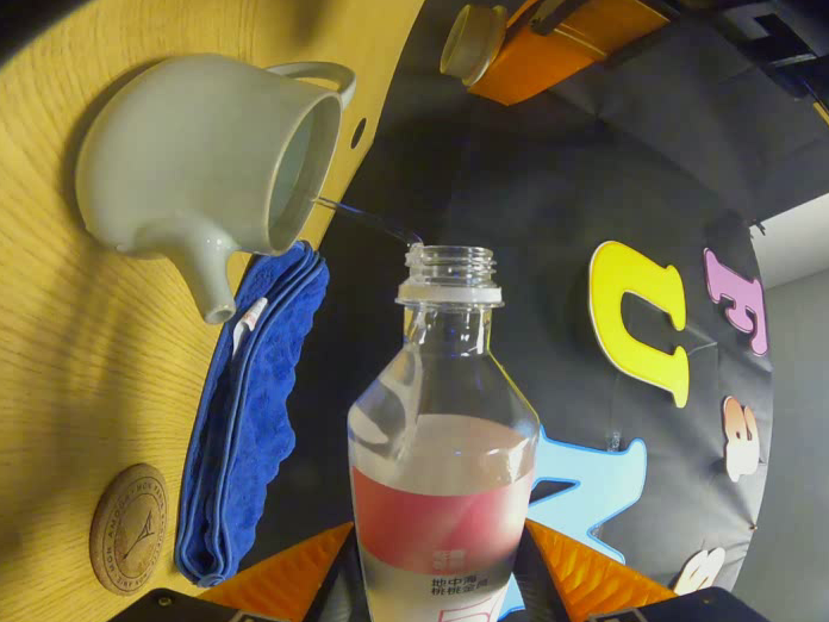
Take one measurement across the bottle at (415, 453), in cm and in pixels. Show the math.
Real size: about 4.8 cm
Edges: (349, 451), (533, 459)
Size in the image = sqrt((533 - 349)^2 + (459 - 451)^2) = 184 px
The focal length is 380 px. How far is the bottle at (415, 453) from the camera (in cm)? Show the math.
Distance from the camera = focal length * real size / size in the image = 380 * 4.8 / 184 = 9.9 cm
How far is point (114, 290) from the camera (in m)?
0.109
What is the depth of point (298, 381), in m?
0.470
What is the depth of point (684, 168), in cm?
59.8
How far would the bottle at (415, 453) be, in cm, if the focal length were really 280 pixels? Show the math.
Distance from the camera = focal length * real size / size in the image = 280 * 4.8 / 184 = 7.3 cm
